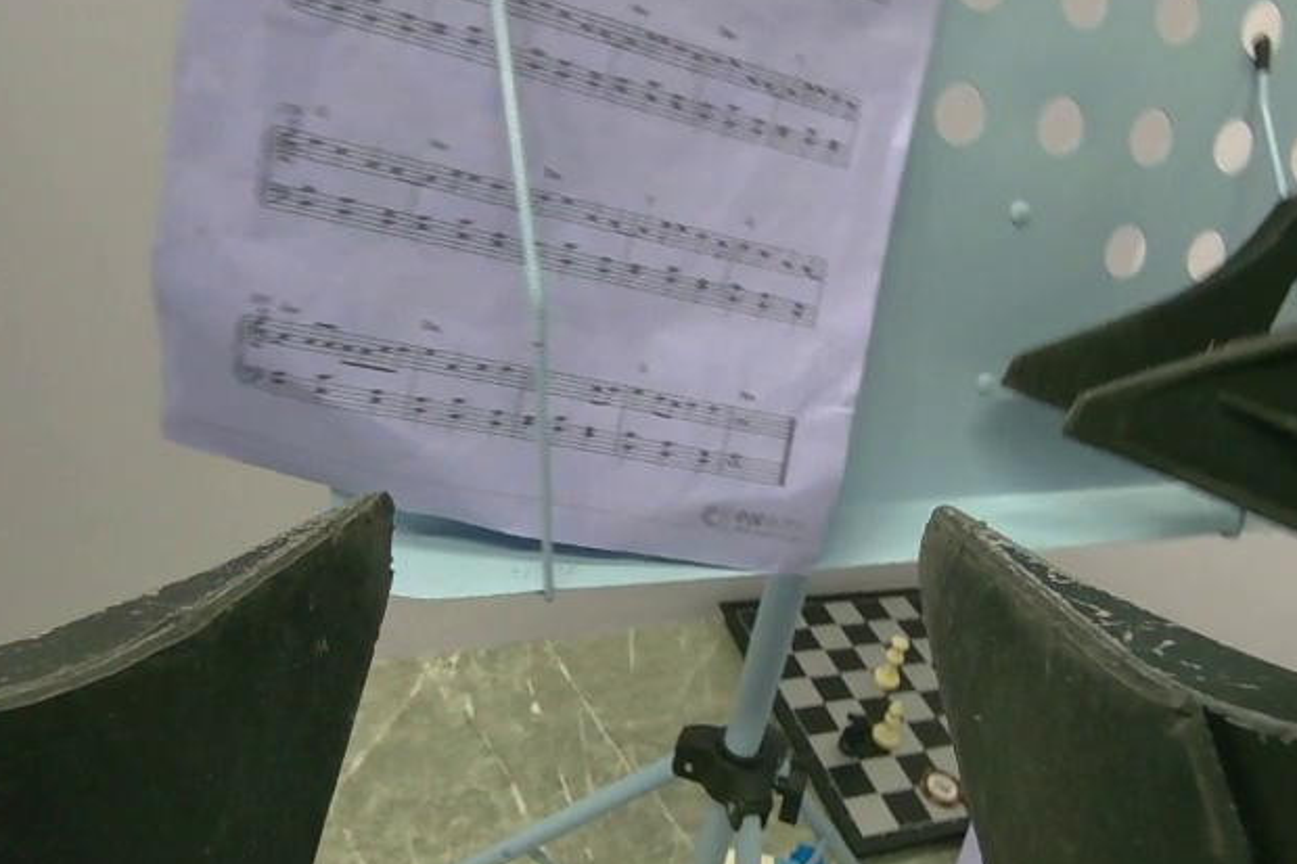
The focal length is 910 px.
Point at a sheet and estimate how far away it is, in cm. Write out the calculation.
Pixel: (722, 28)
Endpoints: (169, 153), (885, 240)
Size in pixels = sqrt((885 - 169)^2 + (240 - 153)^2) = 721 px
Physical size ≈ 20.8 cm
Distance from the camera = focal length * physical size / size in pixels = 910 * 20.8 / 721 = 26.3 cm
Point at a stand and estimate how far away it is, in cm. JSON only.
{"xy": [729, 760], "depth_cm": 46.2}
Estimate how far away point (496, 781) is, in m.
0.744
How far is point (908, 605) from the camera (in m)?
1.035
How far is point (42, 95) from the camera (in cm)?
56.6
